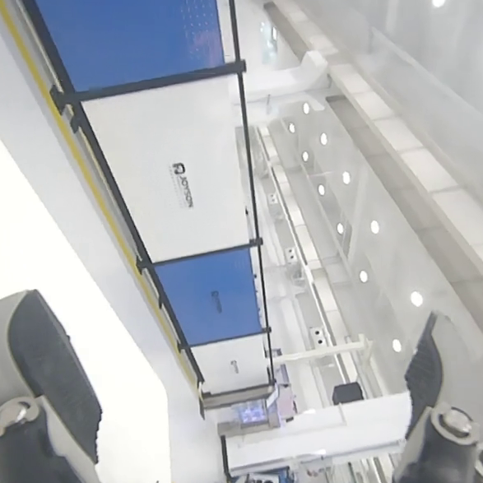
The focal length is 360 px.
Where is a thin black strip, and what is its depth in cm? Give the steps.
Location: (234, 68)
Edges: (64, 100), (245, 65)
Size in the image = √((245 - 64)² + (100 - 65)²) = 184 px
Actual size ≈ 82.3 cm
Depth = focal length × actual size / size in the image = 360 × 82.3 / 184 = 161.0 cm
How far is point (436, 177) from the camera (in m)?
4.519
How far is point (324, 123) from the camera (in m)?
5.952
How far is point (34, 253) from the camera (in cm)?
43.9
